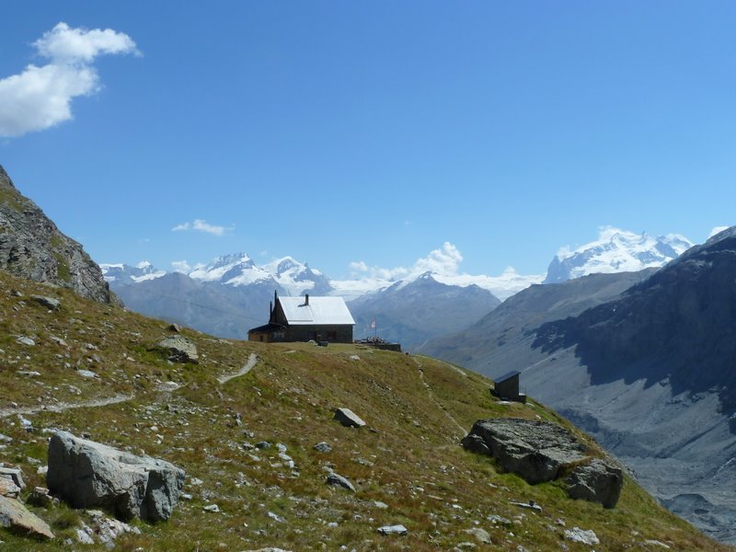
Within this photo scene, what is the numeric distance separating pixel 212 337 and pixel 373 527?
42.6m

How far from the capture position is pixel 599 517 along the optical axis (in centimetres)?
3316

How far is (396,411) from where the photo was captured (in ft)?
183

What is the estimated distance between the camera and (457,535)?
67.2 feet

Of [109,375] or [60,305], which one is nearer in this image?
[109,375]

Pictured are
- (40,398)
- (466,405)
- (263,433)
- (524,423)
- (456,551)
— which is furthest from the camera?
(466,405)

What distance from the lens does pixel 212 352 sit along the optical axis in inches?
1859

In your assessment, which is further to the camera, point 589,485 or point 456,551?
point 589,485

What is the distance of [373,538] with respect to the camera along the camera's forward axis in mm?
18094

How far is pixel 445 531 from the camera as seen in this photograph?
67.8 ft

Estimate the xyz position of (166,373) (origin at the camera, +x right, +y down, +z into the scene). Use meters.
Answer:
(-12.34, 5.96, 36.19)

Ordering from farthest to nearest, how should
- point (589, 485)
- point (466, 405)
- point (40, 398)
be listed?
1. point (466, 405)
2. point (589, 485)
3. point (40, 398)

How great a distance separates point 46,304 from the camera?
3872cm

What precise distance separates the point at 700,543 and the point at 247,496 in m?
27.1

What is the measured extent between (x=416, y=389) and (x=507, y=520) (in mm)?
49613

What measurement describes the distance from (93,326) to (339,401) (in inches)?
744

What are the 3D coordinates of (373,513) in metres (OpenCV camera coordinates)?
(0.18, 8.41, 20.84)

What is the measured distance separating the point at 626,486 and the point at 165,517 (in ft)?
186

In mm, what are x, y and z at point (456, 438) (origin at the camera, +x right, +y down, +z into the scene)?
(8036, 14697, 53375)

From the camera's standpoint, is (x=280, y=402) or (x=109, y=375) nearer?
(x=109, y=375)

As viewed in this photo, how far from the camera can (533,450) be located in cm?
4053

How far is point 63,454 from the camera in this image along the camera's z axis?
14547 millimetres

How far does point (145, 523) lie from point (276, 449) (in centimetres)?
1185
